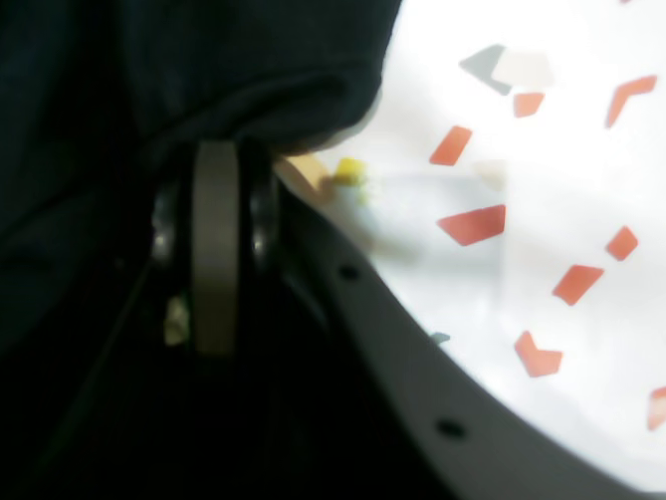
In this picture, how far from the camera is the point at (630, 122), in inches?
4.9
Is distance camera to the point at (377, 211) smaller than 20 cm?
Yes
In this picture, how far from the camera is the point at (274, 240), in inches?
3.6
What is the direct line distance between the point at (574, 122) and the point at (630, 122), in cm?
1.1
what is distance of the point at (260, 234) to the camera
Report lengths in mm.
92
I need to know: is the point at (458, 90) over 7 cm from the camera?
Yes
